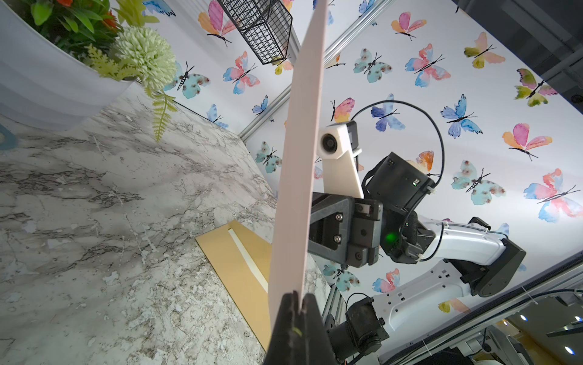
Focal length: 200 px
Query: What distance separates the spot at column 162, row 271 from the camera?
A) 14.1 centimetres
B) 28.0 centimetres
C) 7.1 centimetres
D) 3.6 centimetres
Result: B
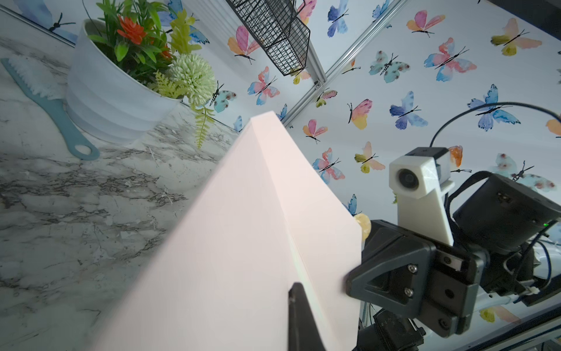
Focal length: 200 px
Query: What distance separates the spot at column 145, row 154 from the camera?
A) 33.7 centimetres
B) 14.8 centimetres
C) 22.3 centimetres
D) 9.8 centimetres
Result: A
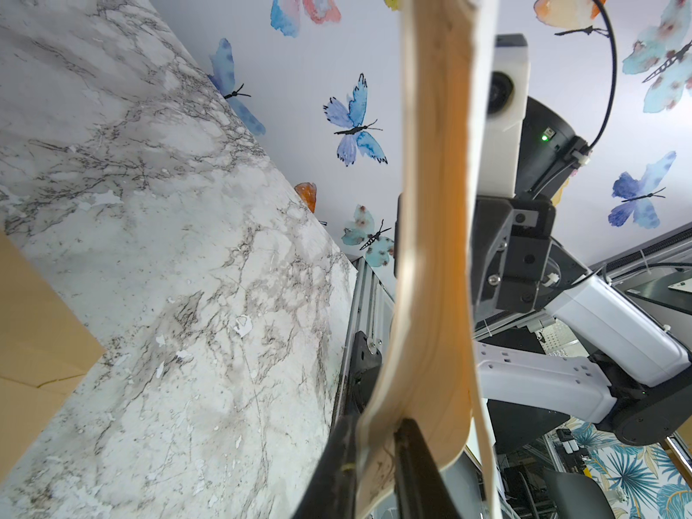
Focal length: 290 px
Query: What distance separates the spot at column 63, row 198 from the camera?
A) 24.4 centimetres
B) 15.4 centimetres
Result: A
